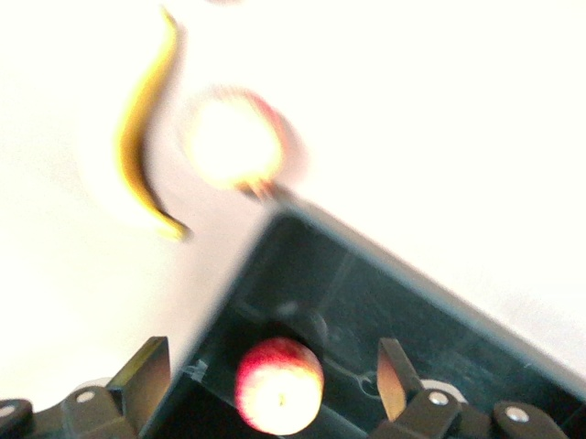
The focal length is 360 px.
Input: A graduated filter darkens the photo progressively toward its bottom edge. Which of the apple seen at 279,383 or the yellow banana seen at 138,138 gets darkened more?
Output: The apple
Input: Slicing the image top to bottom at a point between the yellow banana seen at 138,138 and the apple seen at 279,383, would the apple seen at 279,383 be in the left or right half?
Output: Right
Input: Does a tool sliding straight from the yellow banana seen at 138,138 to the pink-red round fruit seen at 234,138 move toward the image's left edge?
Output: No
